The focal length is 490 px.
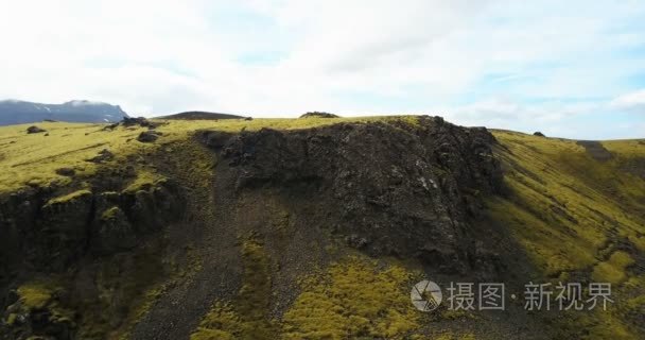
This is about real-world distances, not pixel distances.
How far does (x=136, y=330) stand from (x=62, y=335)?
1153 cm

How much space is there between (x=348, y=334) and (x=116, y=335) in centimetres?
3721

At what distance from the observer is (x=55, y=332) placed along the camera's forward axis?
77.6 meters

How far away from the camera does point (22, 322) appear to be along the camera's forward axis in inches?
3014

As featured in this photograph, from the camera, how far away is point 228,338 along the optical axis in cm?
7838

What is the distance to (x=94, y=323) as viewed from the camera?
261 feet

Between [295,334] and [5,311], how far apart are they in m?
46.7

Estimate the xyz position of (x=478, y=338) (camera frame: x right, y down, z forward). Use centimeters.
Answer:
(2550, 2740, 7956)

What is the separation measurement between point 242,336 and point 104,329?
22306mm

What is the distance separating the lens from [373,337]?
259 ft

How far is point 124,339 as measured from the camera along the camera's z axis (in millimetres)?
76875

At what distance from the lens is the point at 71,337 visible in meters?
78.1

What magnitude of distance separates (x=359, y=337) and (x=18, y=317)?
54.1 metres

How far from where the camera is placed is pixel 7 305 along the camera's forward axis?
79812mm

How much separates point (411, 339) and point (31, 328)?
60.0 metres

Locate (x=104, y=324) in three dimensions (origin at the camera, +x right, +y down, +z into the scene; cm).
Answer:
(-3564, 2524, 7981)

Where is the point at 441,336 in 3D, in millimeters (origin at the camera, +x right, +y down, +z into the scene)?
(19527, 27164, 79875)

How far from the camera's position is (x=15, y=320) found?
7681cm
